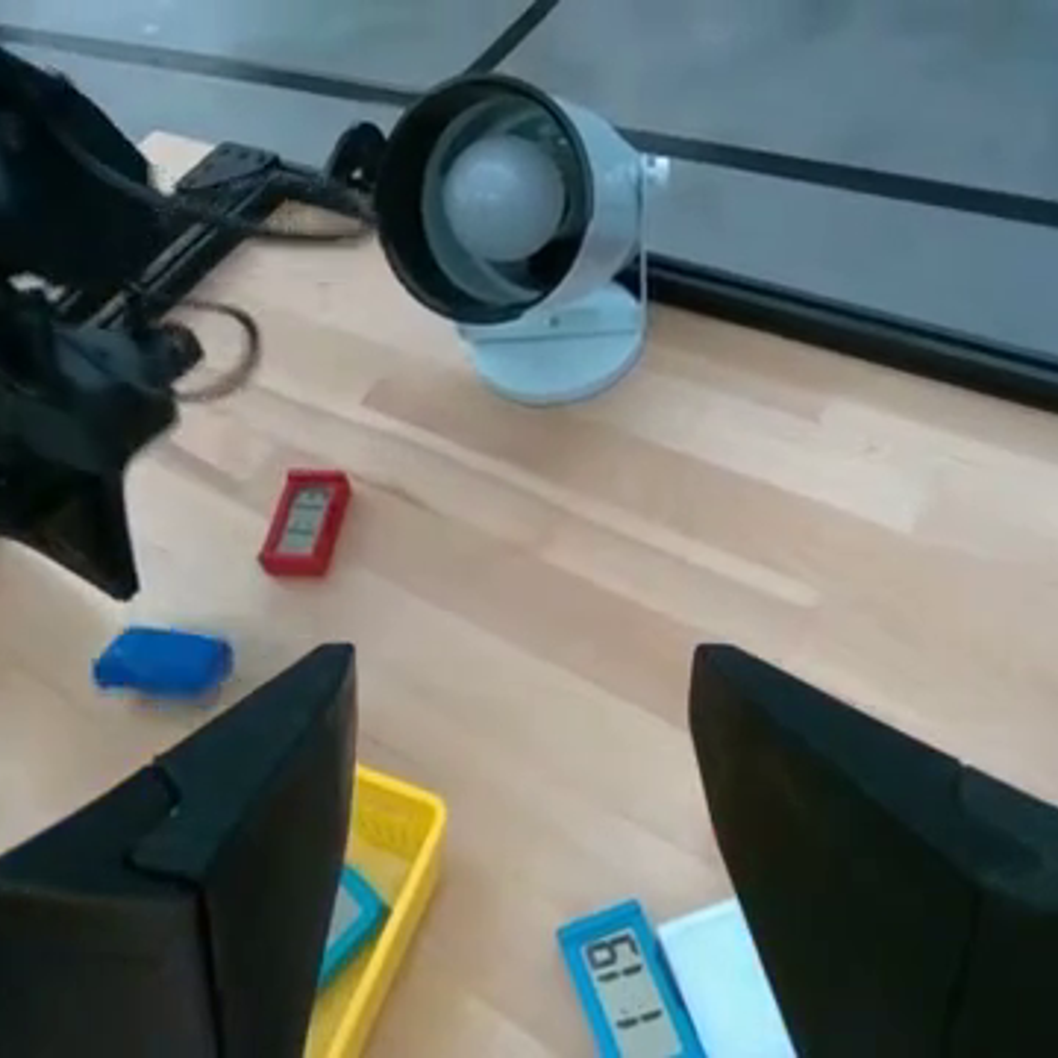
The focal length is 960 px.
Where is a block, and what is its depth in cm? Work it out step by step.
Pixel: (160, 662)
Opposite edges: (95, 659), (233, 669)
Apparent size = sqrt((233 - 95)**2 + (669 - 659)**2) = 138 px
Physical size ~ 7.2 cm
Distance from the camera = focal length * physical size / apparent size = 960 * 7.2 / 138 = 50.1 cm
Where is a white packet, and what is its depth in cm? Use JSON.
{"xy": [730, 985], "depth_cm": 34.8}
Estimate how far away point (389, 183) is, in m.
0.455
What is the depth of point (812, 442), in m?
0.498
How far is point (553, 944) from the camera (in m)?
0.382
